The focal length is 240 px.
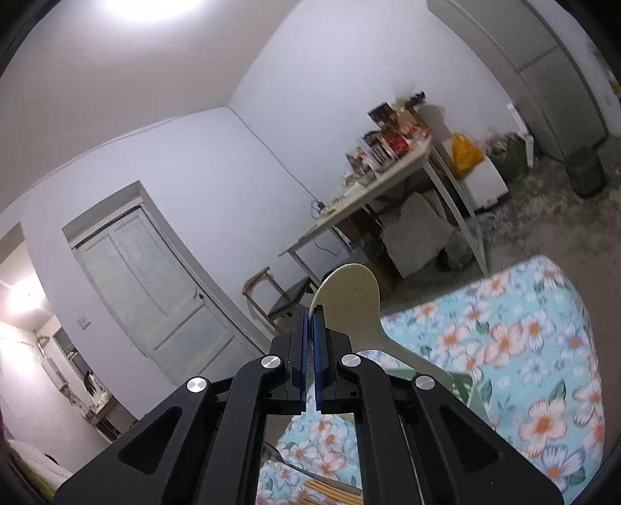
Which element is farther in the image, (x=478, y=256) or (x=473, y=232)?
(x=473, y=232)

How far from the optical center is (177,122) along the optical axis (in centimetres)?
217.8

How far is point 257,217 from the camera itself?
7.761ft

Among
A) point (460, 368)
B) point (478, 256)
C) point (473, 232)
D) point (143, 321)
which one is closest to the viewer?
point (460, 368)

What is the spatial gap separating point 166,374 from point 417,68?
340.6 cm

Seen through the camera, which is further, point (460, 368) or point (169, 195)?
point (169, 195)

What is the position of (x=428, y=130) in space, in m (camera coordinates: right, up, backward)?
(0.854, 0.892, -1.360)

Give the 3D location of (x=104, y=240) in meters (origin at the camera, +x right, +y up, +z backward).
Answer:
(-1.801, 0.146, -1.545)

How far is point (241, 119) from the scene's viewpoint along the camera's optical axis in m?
2.75

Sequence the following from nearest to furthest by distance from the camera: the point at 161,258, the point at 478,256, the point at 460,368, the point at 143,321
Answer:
the point at 460,368 → the point at 478,256 → the point at 143,321 → the point at 161,258

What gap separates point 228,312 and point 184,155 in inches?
65.63

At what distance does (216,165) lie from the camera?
2.31 m

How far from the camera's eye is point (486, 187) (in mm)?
1361

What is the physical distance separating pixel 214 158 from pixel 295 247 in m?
1.53

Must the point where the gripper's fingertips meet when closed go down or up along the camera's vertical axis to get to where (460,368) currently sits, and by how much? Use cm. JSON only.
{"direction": "down", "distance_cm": 13.3}

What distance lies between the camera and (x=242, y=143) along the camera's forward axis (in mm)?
2644

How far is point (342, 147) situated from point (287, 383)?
2587 mm

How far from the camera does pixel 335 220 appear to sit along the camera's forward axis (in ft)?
4.42

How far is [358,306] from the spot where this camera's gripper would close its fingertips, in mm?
35

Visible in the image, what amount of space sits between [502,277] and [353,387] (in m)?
0.44

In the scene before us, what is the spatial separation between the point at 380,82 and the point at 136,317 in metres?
3.00

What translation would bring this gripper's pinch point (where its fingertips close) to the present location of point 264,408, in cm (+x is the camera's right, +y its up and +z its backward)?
(-1.5, -1.3, 6.3)

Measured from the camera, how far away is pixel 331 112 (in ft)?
7.09

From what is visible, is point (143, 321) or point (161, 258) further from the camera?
point (161, 258)

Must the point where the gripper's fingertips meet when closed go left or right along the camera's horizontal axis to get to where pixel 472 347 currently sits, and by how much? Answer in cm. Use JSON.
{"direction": "right", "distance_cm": 25.5}

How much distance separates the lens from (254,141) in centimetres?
276.9

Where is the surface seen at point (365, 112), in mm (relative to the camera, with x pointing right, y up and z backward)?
(564, 1420, -2000)
